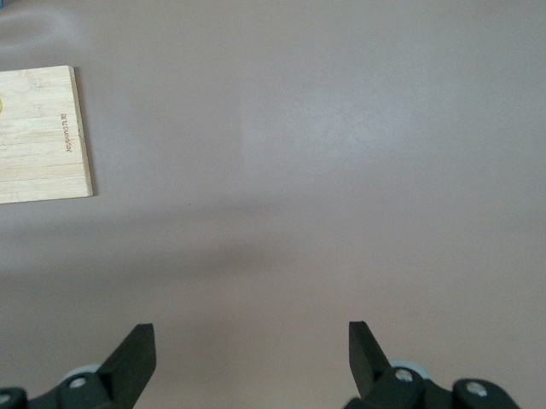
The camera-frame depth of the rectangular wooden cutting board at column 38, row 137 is 603 millimeters.
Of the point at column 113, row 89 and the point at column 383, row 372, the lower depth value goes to the point at column 383, row 372.
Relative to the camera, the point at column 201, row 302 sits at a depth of 652 millimeters.
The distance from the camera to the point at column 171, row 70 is 593 millimeters.
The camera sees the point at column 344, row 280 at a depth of 631 millimeters.
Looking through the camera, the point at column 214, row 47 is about 584 millimeters away.
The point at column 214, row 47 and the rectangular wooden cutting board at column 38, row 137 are 364 millimeters apart.
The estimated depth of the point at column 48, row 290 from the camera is 664 millimeters.
